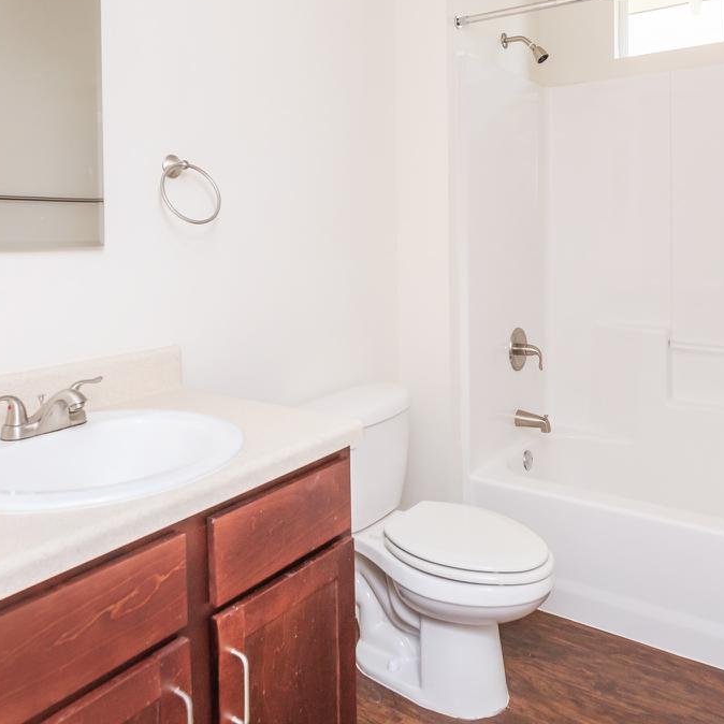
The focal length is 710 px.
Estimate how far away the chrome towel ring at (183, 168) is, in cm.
158.2
